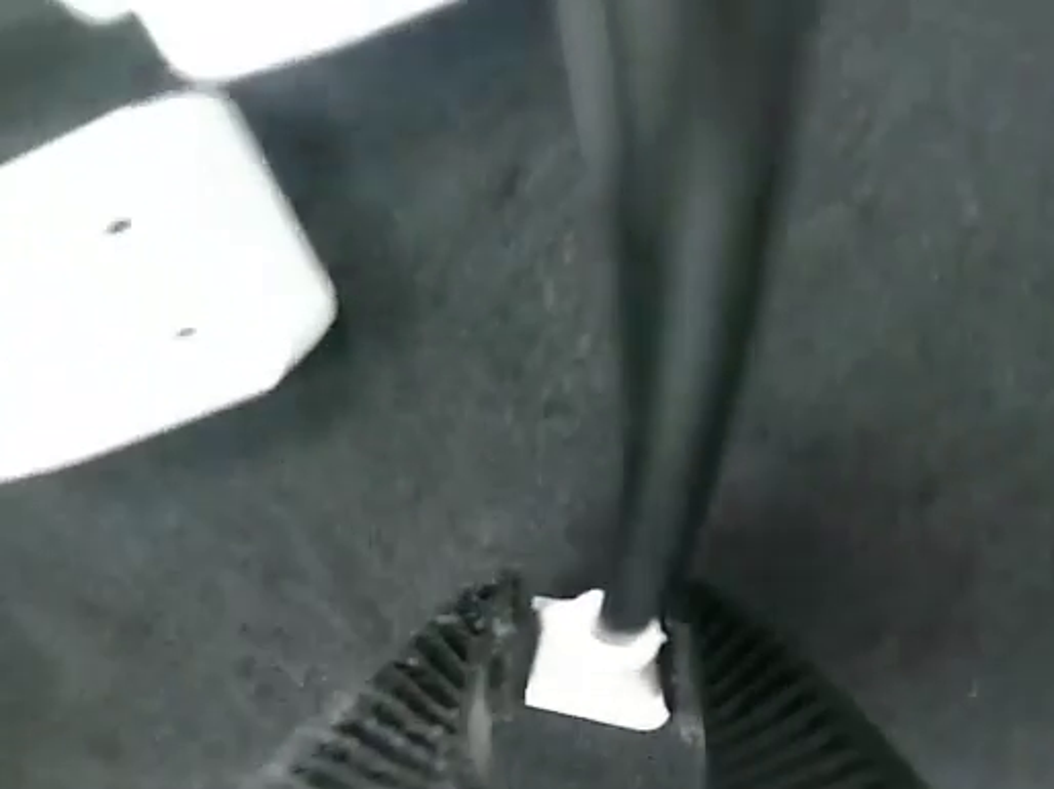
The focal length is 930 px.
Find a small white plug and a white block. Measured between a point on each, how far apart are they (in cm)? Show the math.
Small white plug: pixel (599, 665), depth: about 12.3 cm
White block: pixel (144, 287), depth: about 10.5 cm
Gap in the image plane: about 6.8 cm
Depth gap = 12.3 - 10.5 = 1.8 cm
Total distance = sqrt(gap in the image plane^2 + depth gap^2) = sqrt(6.8^2 + 1.8^2) = 7.0 cm
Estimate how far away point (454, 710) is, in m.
0.101
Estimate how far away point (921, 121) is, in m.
0.108
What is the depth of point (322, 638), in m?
0.144
